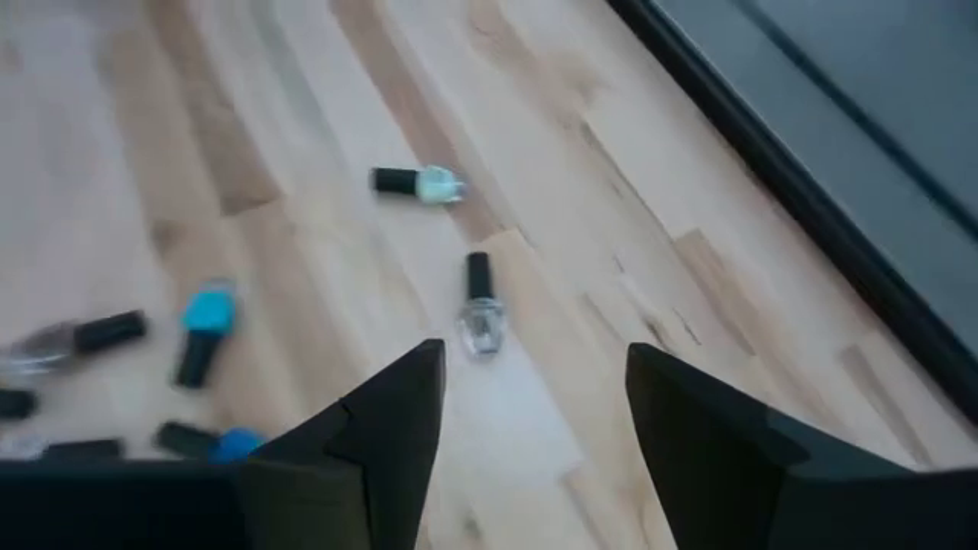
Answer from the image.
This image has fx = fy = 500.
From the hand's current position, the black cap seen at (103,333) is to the left.
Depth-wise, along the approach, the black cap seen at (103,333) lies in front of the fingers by 14.5 centimetres.
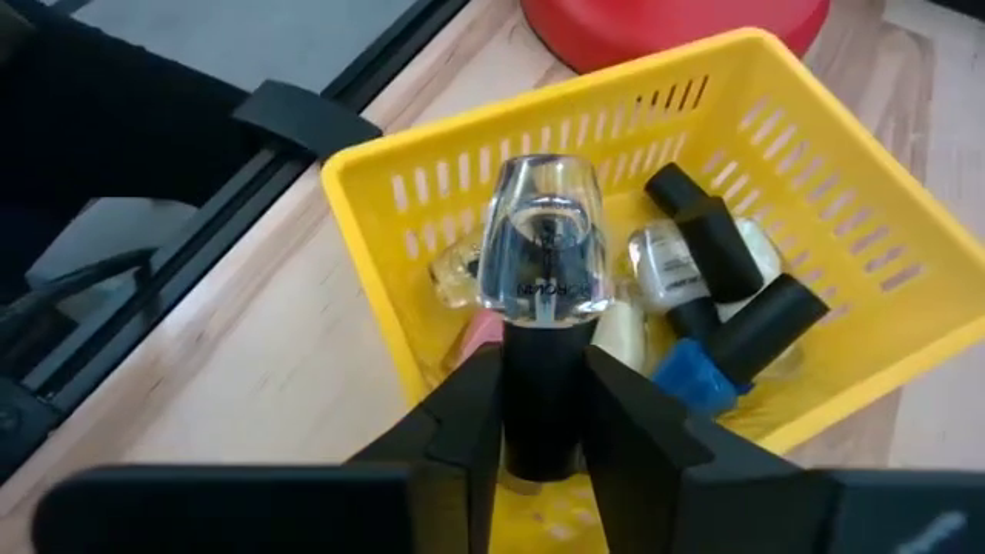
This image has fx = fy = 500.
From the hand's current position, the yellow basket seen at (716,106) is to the right.
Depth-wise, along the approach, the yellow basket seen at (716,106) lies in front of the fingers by 9.7 centimetres.
